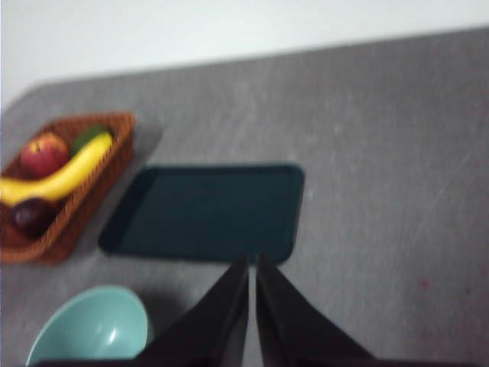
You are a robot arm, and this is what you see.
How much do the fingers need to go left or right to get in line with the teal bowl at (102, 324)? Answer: My estimate is 6 inches to the left.
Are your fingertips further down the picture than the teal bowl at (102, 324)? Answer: No.
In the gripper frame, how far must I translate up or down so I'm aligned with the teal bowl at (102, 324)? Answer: That's 8 inches down, gripper frame.
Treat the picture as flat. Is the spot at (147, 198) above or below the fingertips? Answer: The spot at (147, 198) appears above the fingertips in the picture.
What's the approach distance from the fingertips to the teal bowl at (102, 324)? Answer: 7 inches ahead.
